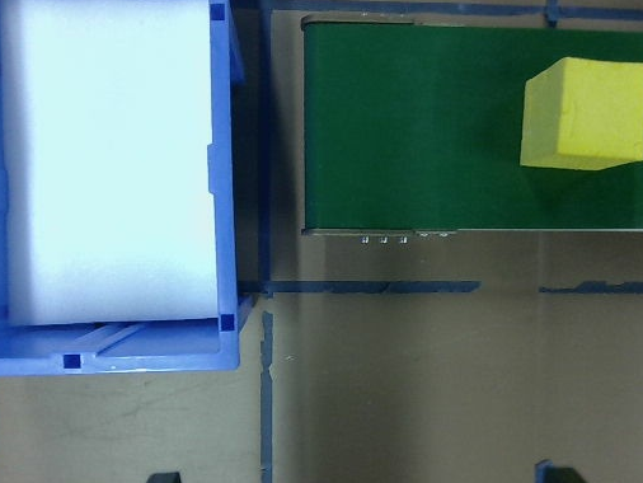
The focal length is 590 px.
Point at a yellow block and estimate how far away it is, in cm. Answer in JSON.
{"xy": [583, 106], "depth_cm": 37.5}
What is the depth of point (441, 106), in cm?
42.8
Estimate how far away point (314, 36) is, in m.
0.424
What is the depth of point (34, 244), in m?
0.460
